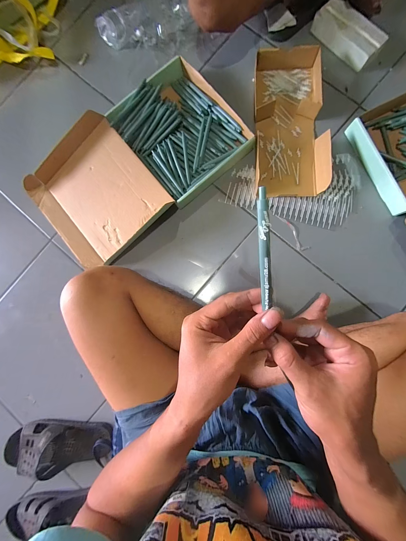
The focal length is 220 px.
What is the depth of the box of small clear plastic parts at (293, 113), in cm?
56.7
